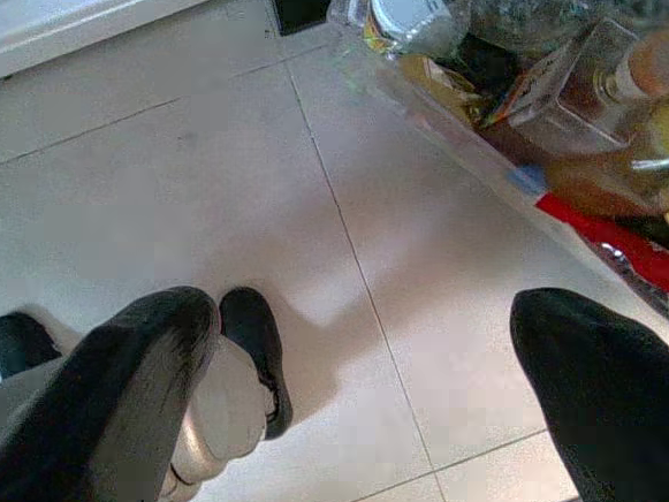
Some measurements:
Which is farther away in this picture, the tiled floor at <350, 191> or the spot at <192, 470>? The tiled floor at <350, 191>.
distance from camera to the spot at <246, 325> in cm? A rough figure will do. 59cm.
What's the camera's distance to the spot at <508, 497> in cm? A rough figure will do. 63cm.
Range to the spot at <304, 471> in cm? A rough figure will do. 64cm.
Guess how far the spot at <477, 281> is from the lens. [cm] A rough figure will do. 63cm.
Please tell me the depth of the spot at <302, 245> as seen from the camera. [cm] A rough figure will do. 65cm.
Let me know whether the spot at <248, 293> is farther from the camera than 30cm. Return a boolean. True
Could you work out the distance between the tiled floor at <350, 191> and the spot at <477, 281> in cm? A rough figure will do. 21cm.
